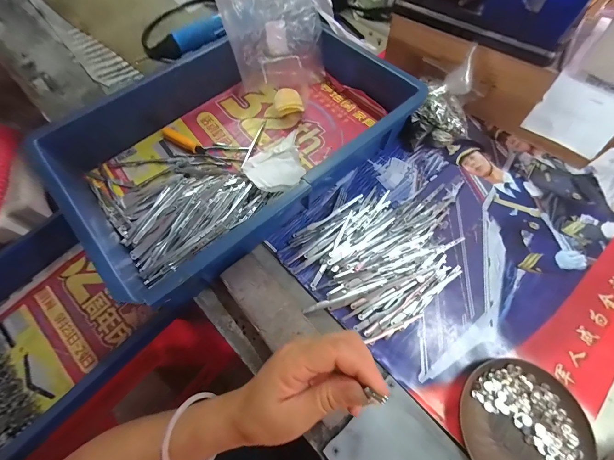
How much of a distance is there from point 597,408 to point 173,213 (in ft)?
1.622

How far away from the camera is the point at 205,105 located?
18.06 inches

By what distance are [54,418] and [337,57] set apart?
2.139 feet

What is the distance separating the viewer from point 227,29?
0.401m

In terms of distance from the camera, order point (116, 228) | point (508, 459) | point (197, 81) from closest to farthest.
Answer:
point (508, 459), point (116, 228), point (197, 81)

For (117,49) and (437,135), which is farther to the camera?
(117,49)

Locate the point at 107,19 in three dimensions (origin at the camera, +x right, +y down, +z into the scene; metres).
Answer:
(-0.433, -0.458, 0.611)

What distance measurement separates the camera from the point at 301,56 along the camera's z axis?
1.469 ft

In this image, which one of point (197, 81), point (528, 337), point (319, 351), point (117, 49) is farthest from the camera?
point (117, 49)

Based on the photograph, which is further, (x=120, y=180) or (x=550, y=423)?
(x=120, y=180)

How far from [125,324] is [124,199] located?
242 mm

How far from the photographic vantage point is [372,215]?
1.153ft

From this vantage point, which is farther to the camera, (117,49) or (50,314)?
(117,49)

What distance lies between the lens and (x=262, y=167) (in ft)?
1.237

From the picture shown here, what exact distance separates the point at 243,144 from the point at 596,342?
1.628ft

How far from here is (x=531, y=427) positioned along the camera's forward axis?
0.865 ft

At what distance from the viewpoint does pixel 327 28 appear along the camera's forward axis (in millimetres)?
427

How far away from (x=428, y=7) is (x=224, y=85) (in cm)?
33.3

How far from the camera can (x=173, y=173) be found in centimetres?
40.0

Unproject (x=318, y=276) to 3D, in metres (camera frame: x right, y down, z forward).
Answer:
(0.013, 0.054, 0.332)

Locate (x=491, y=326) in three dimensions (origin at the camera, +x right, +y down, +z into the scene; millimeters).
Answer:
(204, 107, 312)

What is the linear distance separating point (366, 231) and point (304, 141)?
0.176m

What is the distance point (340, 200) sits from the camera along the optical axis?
37.9cm
